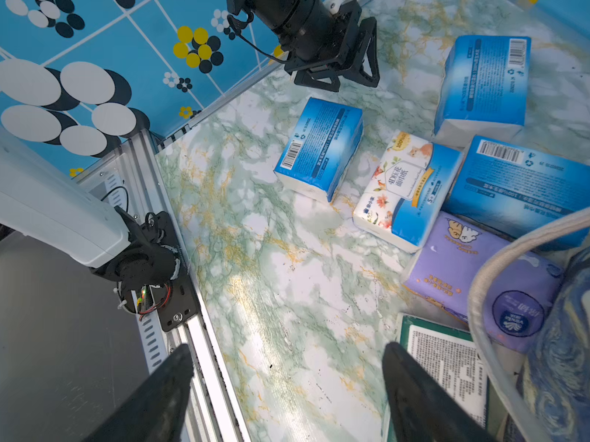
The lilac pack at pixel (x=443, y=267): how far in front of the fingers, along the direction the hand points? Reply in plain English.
17.5 centimeters along the approach axis.
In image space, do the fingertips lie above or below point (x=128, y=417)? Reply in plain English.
In the camera image, the fingertips are above point (x=128, y=417).
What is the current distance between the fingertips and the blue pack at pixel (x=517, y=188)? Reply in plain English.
34.1 centimeters in a straight line.
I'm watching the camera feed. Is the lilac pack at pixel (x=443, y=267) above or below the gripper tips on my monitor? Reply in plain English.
The lilac pack at pixel (x=443, y=267) appears above the gripper tips in the picture.
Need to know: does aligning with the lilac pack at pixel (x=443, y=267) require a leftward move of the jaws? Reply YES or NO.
NO
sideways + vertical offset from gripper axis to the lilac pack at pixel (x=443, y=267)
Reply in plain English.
It's 18.8 centimeters right and 9.4 centimeters down.
